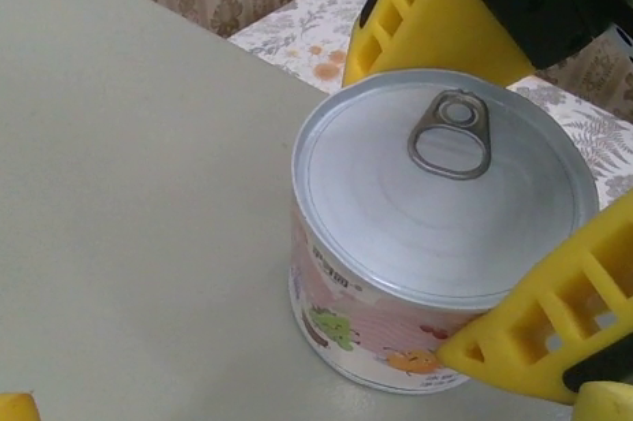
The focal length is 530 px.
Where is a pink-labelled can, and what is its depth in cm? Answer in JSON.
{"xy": [442, 198], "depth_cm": 12.8}
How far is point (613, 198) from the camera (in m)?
0.66
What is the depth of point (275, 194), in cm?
21.0
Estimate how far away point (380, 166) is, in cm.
13.4
